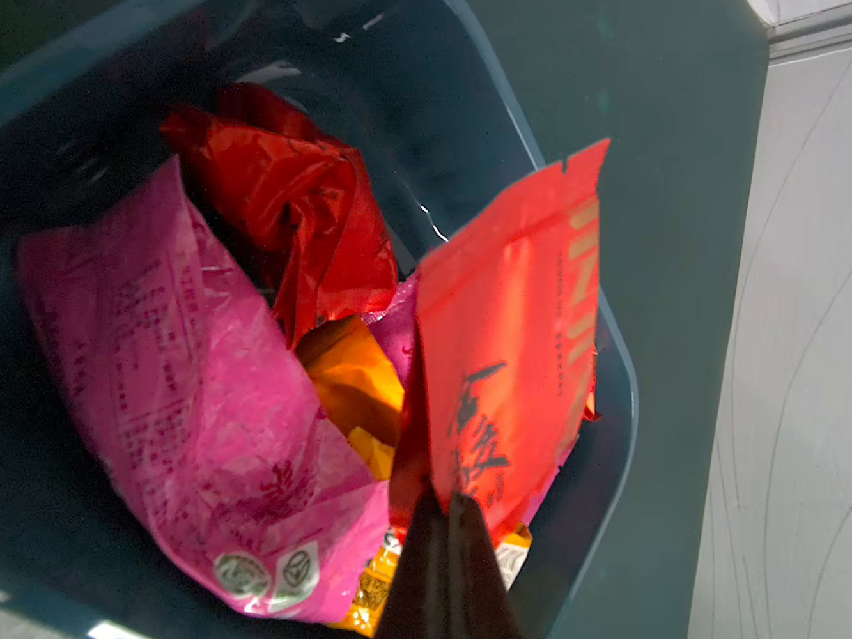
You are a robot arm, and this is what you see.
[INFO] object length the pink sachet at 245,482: 11.6 cm
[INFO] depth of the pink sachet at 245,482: 10.8 cm
